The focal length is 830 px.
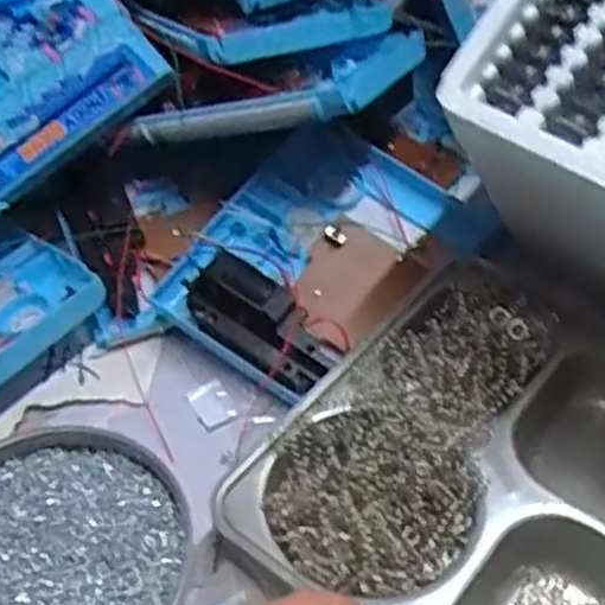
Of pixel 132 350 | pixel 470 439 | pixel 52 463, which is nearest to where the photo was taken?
pixel 470 439

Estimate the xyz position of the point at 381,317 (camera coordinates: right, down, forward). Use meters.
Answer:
(0.044, 0.008, 0.460)

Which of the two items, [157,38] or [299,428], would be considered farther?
[157,38]

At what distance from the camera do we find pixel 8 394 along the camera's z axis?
470 mm

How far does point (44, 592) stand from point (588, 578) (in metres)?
0.255

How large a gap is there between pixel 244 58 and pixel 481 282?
7.55 inches

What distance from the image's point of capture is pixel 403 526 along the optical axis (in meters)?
0.371

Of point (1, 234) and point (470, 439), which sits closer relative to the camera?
point (470, 439)

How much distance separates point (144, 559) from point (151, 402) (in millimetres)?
102

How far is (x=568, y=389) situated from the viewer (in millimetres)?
449

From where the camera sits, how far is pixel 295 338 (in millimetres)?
448

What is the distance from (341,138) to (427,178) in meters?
0.066

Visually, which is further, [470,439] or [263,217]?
[263,217]

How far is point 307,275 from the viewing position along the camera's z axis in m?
0.488

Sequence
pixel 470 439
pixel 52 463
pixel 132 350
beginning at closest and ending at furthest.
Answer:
1. pixel 470 439
2. pixel 52 463
3. pixel 132 350

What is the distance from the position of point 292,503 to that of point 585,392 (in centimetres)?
18.2

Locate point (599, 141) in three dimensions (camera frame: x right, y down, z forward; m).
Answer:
(0.125, -0.068, 0.350)

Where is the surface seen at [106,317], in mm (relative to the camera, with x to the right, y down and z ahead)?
(-112, 9, 482)

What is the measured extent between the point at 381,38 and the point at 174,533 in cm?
33.5

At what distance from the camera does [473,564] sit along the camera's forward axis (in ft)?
1.176

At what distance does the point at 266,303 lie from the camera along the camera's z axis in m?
0.444

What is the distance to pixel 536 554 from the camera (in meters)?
0.380

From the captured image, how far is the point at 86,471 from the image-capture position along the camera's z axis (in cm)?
42.7
